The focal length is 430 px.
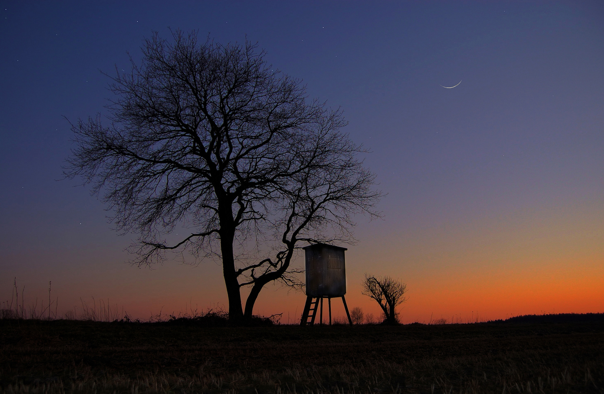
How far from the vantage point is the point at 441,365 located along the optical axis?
7203 millimetres

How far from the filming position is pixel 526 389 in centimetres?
511

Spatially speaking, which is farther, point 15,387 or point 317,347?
point 317,347

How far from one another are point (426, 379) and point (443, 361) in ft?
6.20

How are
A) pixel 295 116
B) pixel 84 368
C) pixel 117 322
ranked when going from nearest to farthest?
pixel 84 368 < pixel 117 322 < pixel 295 116

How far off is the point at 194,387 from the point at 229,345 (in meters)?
5.01

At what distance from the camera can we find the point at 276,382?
5.82 meters

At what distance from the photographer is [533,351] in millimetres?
9461

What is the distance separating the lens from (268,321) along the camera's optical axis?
61.5 feet

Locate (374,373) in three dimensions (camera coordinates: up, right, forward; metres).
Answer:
(-2.60, 1.06, 6.39)

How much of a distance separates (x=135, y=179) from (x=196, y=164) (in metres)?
2.45

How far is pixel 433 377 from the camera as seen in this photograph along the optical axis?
6.15 metres

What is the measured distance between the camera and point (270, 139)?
1853 cm

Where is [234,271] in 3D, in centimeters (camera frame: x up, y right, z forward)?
(-310, -281, 1811)

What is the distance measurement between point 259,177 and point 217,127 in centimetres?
271

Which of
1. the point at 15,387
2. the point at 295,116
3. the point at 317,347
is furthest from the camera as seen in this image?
the point at 295,116

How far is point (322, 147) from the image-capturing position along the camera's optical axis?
19.0 metres

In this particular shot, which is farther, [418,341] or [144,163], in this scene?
[144,163]

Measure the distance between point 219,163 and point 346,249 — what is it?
761cm

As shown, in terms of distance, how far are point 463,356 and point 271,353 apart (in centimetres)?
388

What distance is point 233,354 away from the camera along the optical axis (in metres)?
8.76

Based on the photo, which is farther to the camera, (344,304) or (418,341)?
(344,304)

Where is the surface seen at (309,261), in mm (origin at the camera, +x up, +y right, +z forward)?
(-3033, 350, 20328)
